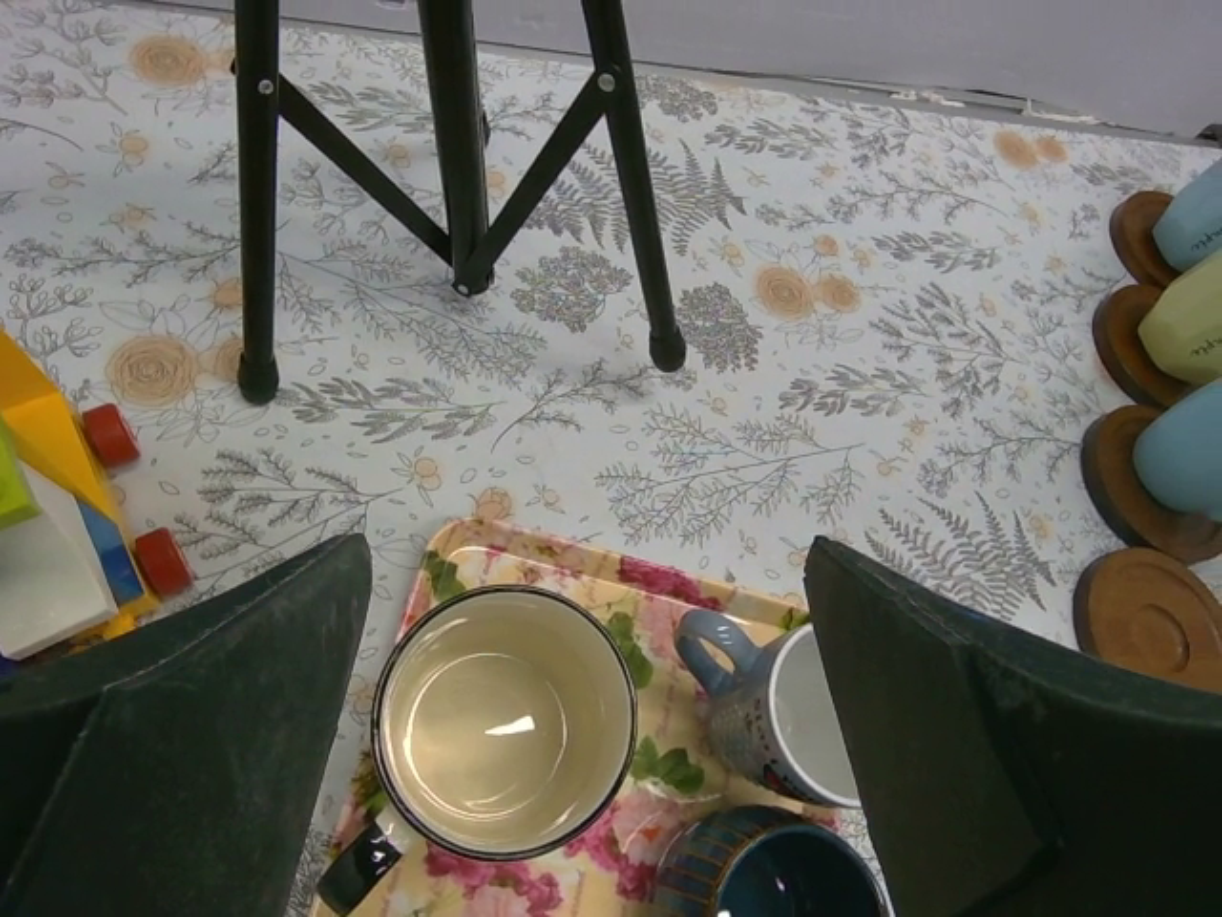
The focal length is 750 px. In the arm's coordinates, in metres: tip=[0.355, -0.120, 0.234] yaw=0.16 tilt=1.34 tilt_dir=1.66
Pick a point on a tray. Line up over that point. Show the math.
Tray: pixel (600, 874)
Where the gripper would land: (463, 705)
Gap right in the image ≈ 0.063 m
Gap up in the image ≈ -0.067 m
Image right, in the arm's axes = (cos(yaw), sin(yaw)) = (cos(0.16), sin(0.16)) = (0.987, 0.159)
Image up, in the arm's axes = (-sin(yaw), cos(yaw)) = (-0.159, 0.987)
Move = gap right · image right + gap up · image up = 0.063 · (0.987, 0.159) + (-0.067) · (-0.159, 0.987) = (0.073, -0.056) m
Target = tip + move = (0.355, -0.120) + (0.073, -0.056) = (0.428, -0.176) m
Distance to move = √(0.073² + (-0.056)²) = 0.092 m
Lined up before the move (within 0.02 m)? 0.092 ≥ 0.02, so no
